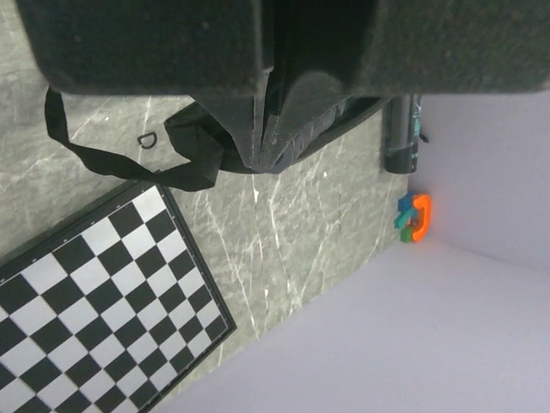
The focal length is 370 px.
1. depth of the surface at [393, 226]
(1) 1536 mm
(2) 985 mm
(2) 985 mm
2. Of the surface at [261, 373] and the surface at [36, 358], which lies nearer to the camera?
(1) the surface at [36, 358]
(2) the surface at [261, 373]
(1) the surface at [36, 358]
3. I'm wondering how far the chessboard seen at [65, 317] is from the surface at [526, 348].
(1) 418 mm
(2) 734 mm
(2) 734 mm
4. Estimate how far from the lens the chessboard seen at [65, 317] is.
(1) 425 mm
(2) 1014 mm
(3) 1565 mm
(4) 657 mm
(1) 425 mm
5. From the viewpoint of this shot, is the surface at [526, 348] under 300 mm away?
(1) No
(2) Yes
(1) No
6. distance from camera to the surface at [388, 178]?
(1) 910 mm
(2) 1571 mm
(1) 910 mm
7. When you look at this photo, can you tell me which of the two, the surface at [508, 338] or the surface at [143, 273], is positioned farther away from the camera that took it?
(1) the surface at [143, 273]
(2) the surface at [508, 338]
(2) the surface at [508, 338]
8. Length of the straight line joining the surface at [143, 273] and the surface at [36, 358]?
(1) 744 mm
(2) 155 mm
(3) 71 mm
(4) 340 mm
(2) 155 mm
